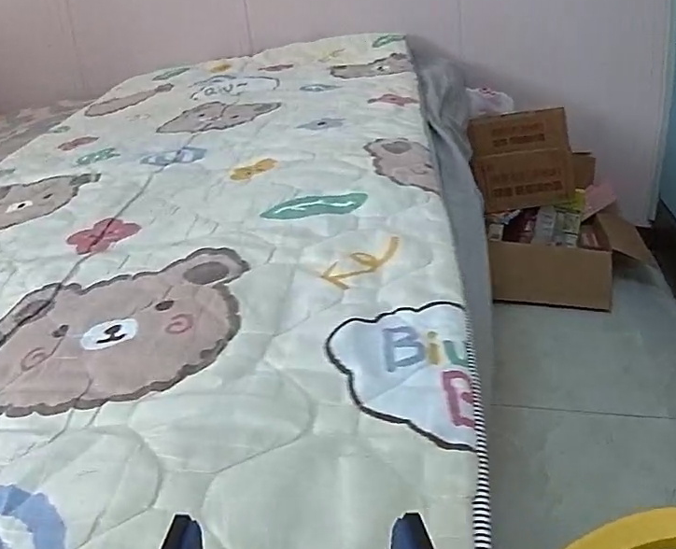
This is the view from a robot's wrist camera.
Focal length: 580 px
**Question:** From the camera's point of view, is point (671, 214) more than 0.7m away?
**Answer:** yes

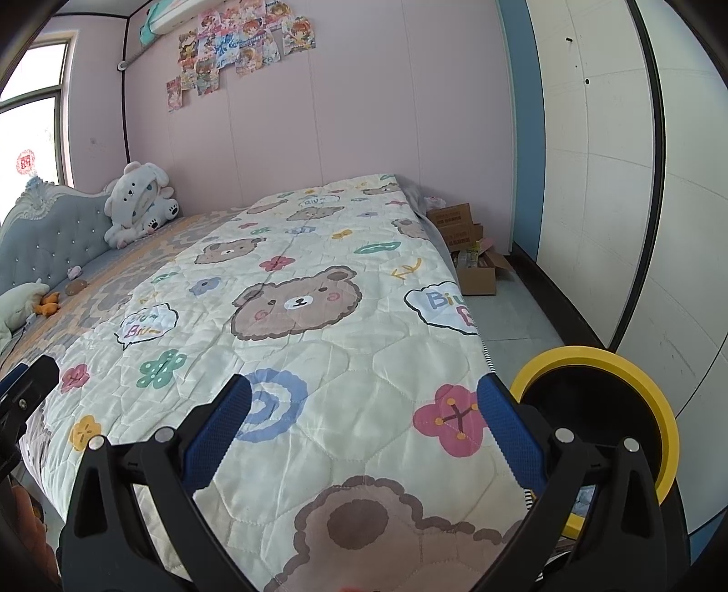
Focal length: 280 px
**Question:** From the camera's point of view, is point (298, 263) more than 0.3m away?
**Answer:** yes

